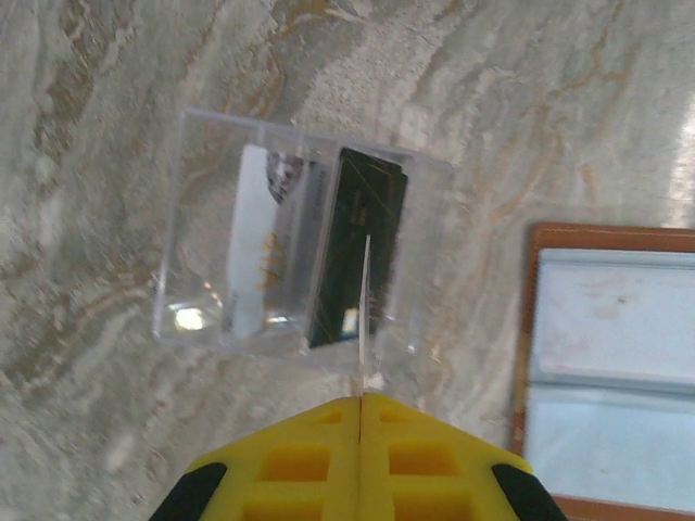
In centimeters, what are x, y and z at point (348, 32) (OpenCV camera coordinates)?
(-0.2, -11.9, 22.1)

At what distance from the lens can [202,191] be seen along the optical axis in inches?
9.64

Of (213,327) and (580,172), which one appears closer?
(580,172)

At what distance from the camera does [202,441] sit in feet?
0.871

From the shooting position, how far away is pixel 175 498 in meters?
0.055

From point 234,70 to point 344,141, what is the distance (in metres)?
0.074

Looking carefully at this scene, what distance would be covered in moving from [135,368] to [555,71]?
29.2cm

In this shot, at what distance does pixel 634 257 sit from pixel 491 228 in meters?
0.068

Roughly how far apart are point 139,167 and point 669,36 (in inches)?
11.14

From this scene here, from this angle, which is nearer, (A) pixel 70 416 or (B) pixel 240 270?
(B) pixel 240 270

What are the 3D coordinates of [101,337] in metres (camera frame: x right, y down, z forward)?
(-0.160, 0.048, 0.268)

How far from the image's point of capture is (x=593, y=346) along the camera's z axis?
0.689 ft

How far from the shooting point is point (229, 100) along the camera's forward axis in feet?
0.773

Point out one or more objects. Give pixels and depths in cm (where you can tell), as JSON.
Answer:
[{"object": "clear plastic tray", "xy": [201, 217]}, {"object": "thin credit card", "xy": [364, 315]}, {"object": "dark card", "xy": [358, 233], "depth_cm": 19.7}, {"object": "whitish card", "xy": [258, 256], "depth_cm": 18.6}]

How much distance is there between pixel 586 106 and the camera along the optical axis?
0.677ft

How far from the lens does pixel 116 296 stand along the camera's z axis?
26.3 centimetres

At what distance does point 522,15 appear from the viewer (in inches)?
8.11

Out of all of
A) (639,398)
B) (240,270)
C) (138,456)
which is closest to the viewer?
(240,270)
